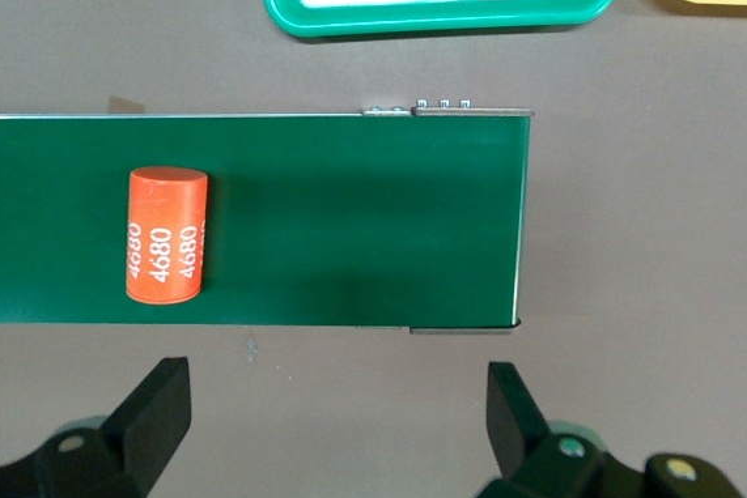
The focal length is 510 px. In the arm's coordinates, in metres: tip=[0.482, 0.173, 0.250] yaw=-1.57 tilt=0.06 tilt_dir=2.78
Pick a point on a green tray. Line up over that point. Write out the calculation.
Green tray: at (351, 220)
Going straight down, the gripper lands at: (363, 230)
Error right in the image: about -0.008 m
Error up in the image: about 0.007 m
Image right, in the arm's axes = (cos(yaw), sin(yaw)) = (cos(-1.57), sin(-1.57)) = (0.001, -1.000)
Image up, in the arm's axes = (-sin(yaw), cos(yaw)) = (1.000, 0.001)
Move = error right * image right + error up * image up = -0.008 * (0.001, -1.000) + 0.007 * (1.000, 0.001) = (0.007, 0.008) m
New position = tip + move = (0.482, 0.173) + (0.007, 0.008) = (0.489, 0.181) m
Length of the move = sqrt(0.007^2 + 0.008^2) = 0.011 m
Lined up to begin with (within 0.02 m)? 0.011 < 0.02, so yes
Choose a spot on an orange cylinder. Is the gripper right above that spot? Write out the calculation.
Orange cylinder: at (168, 195)
Going straight down, the gripper lands at: (363, 230)
Error right in the image: about -0.119 m
Error up in the image: about 0.032 m
Image right, in the arm's axes = (cos(yaw), sin(yaw)) = (cos(-1.57), sin(-1.57)) = (0.001, -1.000)
Image up, in the arm's axes = (-sin(yaw), cos(yaw)) = (1.000, 0.001)
Move = error right * image right + error up * image up = -0.119 * (0.001, -1.000) + 0.032 * (1.000, 0.001) = (0.032, 0.119) m
New position = tip + move = (0.482, 0.173) + (0.032, 0.119) = (0.514, 0.292) m
Length of the move = sqrt(0.032^2 + 0.119^2) = 0.123 m
Lined up (within 0.02 m)? 0.123 >= 0.02, so no
